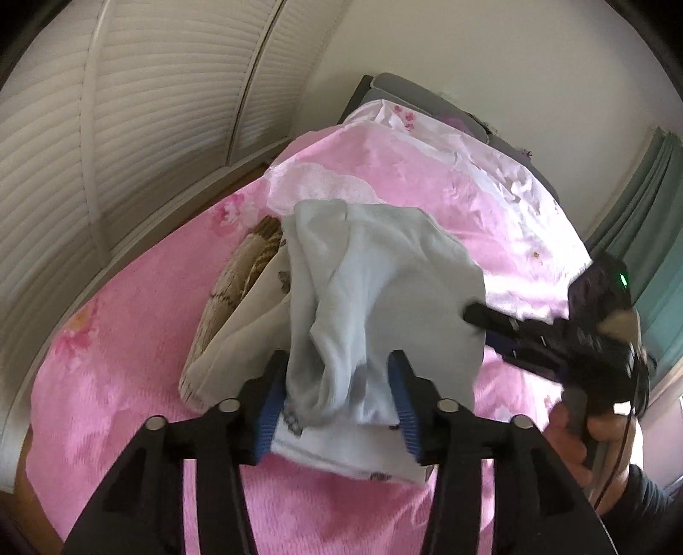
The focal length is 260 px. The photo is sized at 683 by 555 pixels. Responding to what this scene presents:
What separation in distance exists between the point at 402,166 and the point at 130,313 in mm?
510

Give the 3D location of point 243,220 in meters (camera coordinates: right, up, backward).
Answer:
(-0.105, 0.078, -0.273)

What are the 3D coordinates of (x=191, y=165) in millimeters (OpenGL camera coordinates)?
(-654, 559, -945)

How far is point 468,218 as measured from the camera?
18.03 inches

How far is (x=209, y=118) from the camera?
85.6 centimetres

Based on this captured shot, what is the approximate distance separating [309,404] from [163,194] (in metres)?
1.121

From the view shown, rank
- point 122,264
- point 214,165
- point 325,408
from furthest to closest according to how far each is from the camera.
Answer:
point 214,165 → point 122,264 → point 325,408

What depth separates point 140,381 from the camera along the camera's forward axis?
144mm

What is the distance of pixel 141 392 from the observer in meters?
0.140

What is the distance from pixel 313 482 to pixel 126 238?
1.012m

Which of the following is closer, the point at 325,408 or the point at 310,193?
the point at 325,408

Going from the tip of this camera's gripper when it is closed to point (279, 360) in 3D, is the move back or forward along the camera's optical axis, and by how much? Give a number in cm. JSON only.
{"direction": "back", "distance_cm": 2.7}

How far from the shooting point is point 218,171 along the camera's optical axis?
1.192m

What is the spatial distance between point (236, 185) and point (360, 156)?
1.136 m

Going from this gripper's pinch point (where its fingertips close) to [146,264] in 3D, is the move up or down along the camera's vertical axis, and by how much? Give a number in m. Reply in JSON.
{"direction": "up", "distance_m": 0.058}

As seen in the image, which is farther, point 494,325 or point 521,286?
point 521,286

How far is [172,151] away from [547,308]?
1277 mm

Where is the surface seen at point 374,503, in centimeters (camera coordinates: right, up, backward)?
(2.9, -16.8, -15.4)

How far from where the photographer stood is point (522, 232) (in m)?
0.562

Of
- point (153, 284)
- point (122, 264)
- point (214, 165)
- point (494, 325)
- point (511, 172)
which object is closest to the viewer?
point (494, 325)

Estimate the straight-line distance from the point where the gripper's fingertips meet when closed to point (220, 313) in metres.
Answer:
0.095

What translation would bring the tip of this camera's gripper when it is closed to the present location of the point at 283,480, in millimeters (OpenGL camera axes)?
(-39, -102, -19)

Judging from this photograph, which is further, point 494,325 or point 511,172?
point 511,172

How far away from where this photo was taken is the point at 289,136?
74.18 inches

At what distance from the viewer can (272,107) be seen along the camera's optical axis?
1329 mm

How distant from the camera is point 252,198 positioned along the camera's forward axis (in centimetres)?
29.6

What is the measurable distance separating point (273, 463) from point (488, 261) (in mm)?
439
